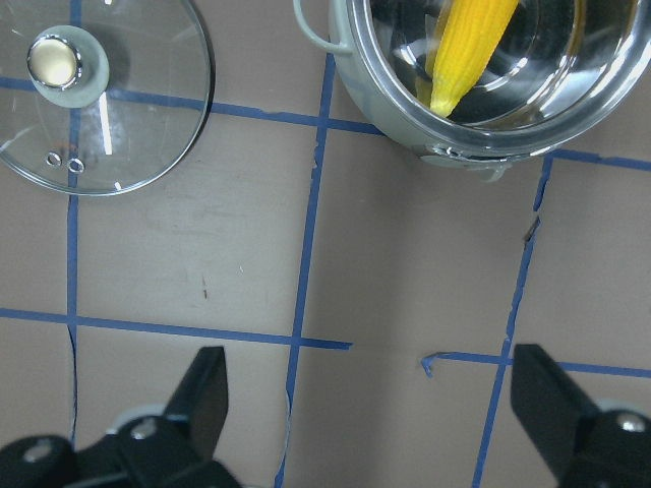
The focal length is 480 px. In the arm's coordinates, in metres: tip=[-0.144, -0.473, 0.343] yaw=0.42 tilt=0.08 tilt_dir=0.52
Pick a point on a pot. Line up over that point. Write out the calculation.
Pot: at (568, 58)
Where the gripper would land: (325, 215)
Gap right in the picture ~ 0.199 m
Gap up in the picture ~ 0.138 m
Picture right, in the arm's axes = (cos(yaw), sin(yaw)) = (cos(0.42), sin(0.42)) = (0.913, 0.408)
Picture up, in the arm's axes = (-sin(yaw), cos(yaw)) = (-0.408, 0.913)
Move = gap right * picture right + gap up * picture up = 0.199 * (0.913, 0.408) + 0.138 * (-0.408, 0.913) = (0.125, 0.207) m
New position = tip + move = (-0.144, -0.473) + (0.125, 0.207) = (-0.019, -0.266) m
Length of the move = sqrt(0.125**2 + 0.207**2) = 0.242 m
Lined up to begin with (within 0.02 m)? 0.242 >= 0.02, so no
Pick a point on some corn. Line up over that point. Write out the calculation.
Corn: at (478, 22)
Where the gripper would land: (325, 215)
Gap right in the picture ~ 0.123 m
Gap up in the picture ~ 0.164 m
Picture right, in the arm's axes = (cos(yaw), sin(yaw)) = (cos(0.42), sin(0.42)) = (0.913, 0.408)
Picture up, in the arm's axes = (-sin(yaw), cos(yaw)) = (-0.408, 0.913)
Move = gap right * picture right + gap up * picture up = 0.123 * (0.913, 0.408) + 0.164 * (-0.408, 0.913) = (0.045, 0.200) m
New position = tip + move = (-0.144, -0.473) + (0.045, 0.200) = (-0.099, -0.273) m
Length of the move = sqrt(0.045**2 + 0.200**2) = 0.205 m
Lined up to begin with (within 0.02 m)? 0.205 >= 0.02, so no
